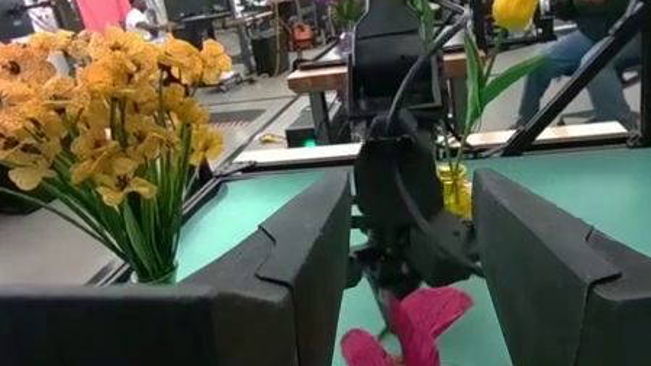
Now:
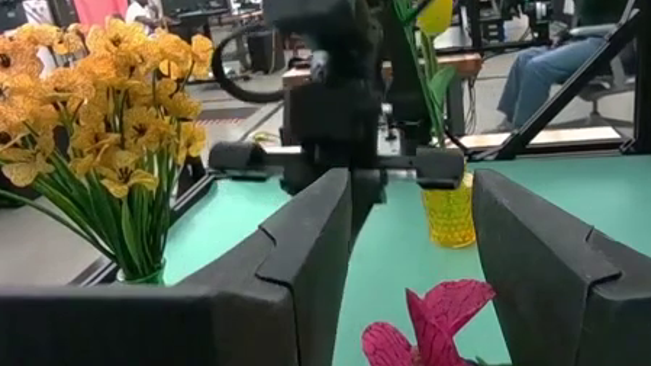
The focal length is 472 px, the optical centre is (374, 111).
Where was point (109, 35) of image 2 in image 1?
[109, 42]
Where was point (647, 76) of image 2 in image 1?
out of view
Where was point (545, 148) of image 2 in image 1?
[552, 144]
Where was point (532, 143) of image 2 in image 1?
[538, 139]
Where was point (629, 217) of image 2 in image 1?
[637, 212]
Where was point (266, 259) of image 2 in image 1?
on the gripper
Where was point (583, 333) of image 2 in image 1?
on the gripper
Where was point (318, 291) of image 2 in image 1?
on the gripper
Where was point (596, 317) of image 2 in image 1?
on the gripper
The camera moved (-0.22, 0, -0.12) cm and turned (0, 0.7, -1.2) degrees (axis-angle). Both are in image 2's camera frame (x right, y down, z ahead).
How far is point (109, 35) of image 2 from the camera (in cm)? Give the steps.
Same point in image 1: (109, 42)
Lens distortion: small
Corrected for the turn = (109, 42) rotated by (0, -0.7, 1.2) degrees = (103, 36)
Parallax in x = 103 − 109 = -6 px, too small to triangulate
Depth by eye ≈ 30.0 cm
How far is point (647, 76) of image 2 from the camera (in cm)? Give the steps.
Same point in image 1: out of view, so can't triangulate
Depth by eye ≈ 69.5 cm
